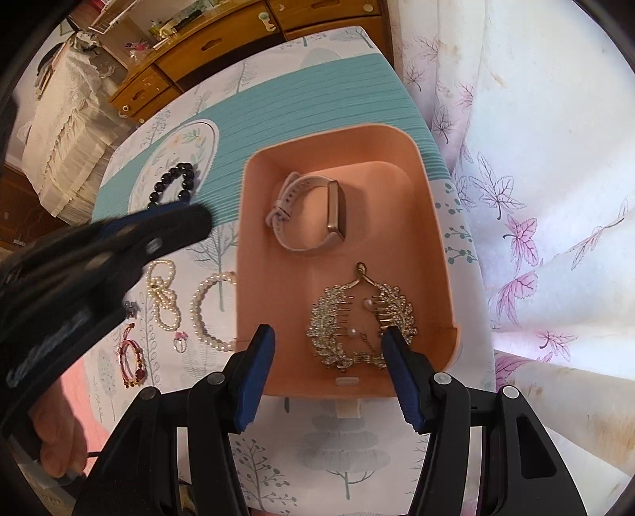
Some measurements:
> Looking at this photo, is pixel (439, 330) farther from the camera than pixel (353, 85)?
No
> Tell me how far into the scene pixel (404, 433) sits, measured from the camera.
It's 14.5 cm away.
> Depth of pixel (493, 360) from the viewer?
Looks like 13.9 cm.
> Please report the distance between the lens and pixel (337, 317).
Around 16.5 cm.
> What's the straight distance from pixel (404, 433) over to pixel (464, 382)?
Approximately 5.8 cm.
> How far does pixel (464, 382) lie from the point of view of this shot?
Approximately 14.1 cm.
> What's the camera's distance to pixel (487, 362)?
I'd say 14.0 cm.
